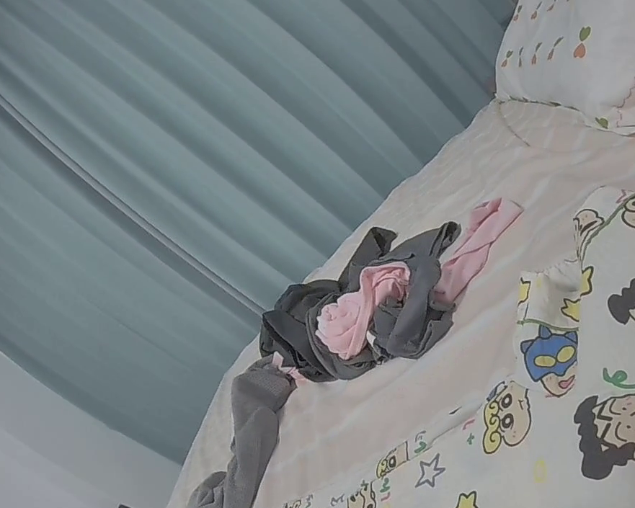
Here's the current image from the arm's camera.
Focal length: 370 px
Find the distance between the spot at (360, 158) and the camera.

Somewhere near 147 centimeters.

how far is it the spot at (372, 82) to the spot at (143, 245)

~120 centimeters

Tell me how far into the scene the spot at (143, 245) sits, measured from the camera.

181 centimeters, roughly.

